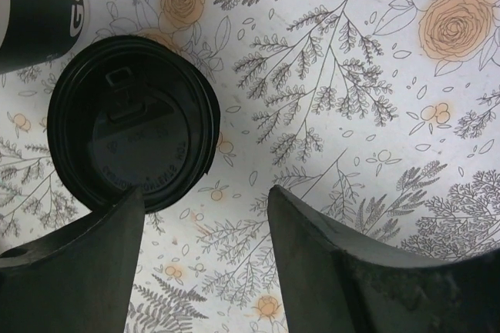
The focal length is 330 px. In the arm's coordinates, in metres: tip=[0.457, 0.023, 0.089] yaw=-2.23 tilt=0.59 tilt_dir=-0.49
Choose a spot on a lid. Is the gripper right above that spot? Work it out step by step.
Lid: at (135, 111)
Where the gripper would land: (220, 143)
Error right in the picture ≈ -0.041 m
Error up in the picture ≈ 0.030 m
Picture right, in the arm's axes = (cos(yaw), sin(yaw)) = (cos(-2.23), sin(-2.23)) = (-0.612, -0.790)
Picture up, in the arm's axes = (-sin(yaw), cos(yaw)) = (0.790, -0.612)
Move = error right · picture right + error up · picture up = -0.041 · (-0.612, -0.790) + 0.030 · (0.790, -0.612) = (0.049, 0.014) m
Goal = tip + move = (0.457, 0.023) + (0.049, 0.014) = (0.506, 0.037) m
Distance to move = √(0.049² + 0.014²) = 0.051 m
Lined up (within 0.02 m)? 0.051 ≥ 0.02, so no
